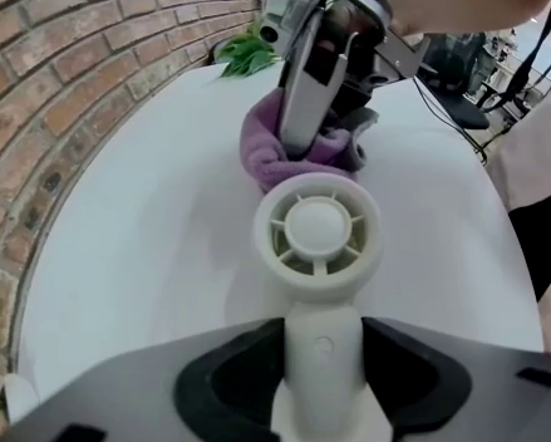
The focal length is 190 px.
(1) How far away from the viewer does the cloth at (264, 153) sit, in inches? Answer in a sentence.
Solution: The cloth at (264, 153) has a depth from the camera of 4.5 inches.
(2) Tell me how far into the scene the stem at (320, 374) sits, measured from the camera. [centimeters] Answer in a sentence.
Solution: In camera coordinates, the stem at (320, 374) has a depth of 7.0 centimeters.
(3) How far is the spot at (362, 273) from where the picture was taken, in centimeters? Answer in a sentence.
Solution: The spot at (362, 273) sits 7.9 centimeters from the camera.
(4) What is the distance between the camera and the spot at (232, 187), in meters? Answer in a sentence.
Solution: Measured from the camera, the spot at (232, 187) is 0.179 meters away.
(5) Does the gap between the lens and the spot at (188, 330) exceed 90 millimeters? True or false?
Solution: True
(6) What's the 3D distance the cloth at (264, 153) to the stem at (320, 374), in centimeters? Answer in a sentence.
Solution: distance from the cloth at (264, 153) to the stem at (320, 374) is roughly 12.3 centimeters
